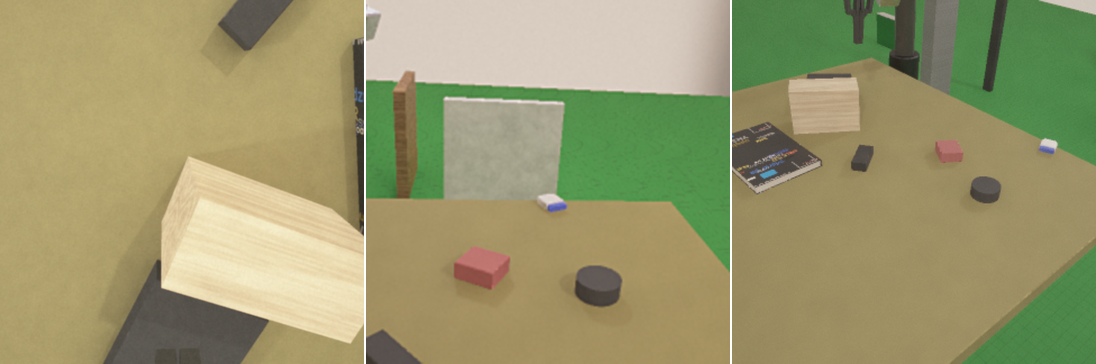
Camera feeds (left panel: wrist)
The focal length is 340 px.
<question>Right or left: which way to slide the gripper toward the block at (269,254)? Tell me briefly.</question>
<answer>Should be right.</answer>
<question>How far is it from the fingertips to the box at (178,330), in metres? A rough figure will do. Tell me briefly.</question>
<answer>0.18m away.</answer>
